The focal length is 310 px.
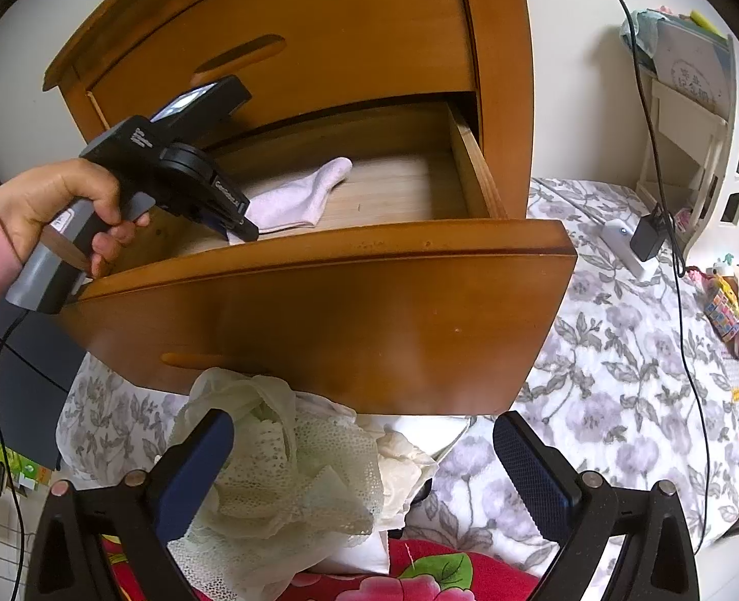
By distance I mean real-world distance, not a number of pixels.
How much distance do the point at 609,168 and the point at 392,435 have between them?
747 mm

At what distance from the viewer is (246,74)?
20.5 centimetres

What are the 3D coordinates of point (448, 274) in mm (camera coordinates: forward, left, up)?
(101, -26, 9)

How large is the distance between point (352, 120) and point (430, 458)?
37.4 centimetres

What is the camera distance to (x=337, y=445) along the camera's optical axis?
13.8cm

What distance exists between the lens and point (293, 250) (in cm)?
11.0

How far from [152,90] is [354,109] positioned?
0.777 ft

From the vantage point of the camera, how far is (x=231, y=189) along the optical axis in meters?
0.20

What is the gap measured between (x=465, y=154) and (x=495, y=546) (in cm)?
35.8

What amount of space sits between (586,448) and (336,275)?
332mm

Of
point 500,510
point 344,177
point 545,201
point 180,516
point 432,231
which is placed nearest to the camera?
point 180,516

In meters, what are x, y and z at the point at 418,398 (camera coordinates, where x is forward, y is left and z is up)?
(0.181, -0.030, -0.059)

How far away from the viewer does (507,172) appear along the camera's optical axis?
0.819 feet

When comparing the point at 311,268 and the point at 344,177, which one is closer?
the point at 311,268

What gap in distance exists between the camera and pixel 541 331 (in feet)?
0.38

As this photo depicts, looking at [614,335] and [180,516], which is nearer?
[180,516]

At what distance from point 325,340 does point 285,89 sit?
223 millimetres

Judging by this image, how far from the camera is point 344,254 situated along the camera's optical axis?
0.10m

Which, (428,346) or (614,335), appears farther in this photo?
(614,335)

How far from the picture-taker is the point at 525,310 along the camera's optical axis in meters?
0.11

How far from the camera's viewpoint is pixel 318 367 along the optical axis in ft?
0.54

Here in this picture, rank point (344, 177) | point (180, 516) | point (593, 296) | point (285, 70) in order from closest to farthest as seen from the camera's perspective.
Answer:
1. point (180, 516)
2. point (285, 70)
3. point (344, 177)
4. point (593, 296)

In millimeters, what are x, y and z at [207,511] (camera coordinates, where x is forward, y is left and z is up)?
(107, 76, -97)
